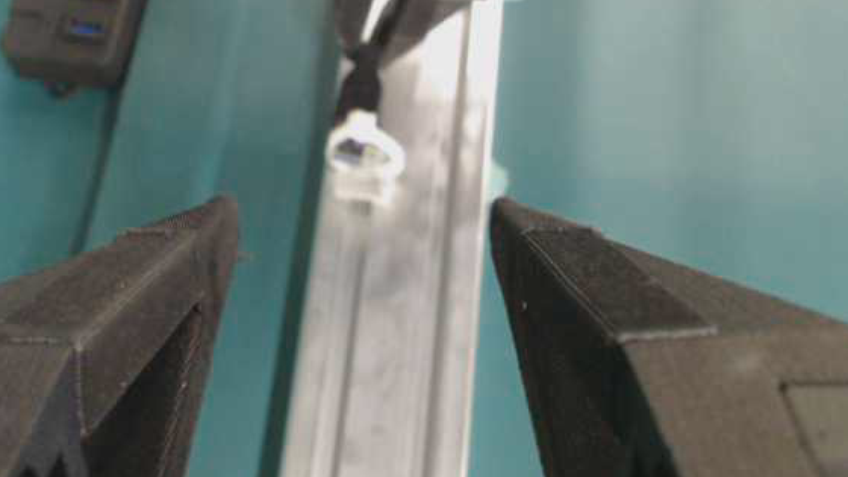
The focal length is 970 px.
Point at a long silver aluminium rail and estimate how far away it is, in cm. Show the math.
Location: (379, 429)
Opposite edges: (316, 238), (482, 251)
Size in the image = √((482 − 316)² + (251 − 238)²) = 167 px
True size ≈ 6.0 cm
Depth = focal length × true size ÷ size in the image = 970 × 6.0 ÷ 167 = 34.9 cm
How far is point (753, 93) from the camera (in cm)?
40.3
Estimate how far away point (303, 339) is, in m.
0.329
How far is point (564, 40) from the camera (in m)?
0.408
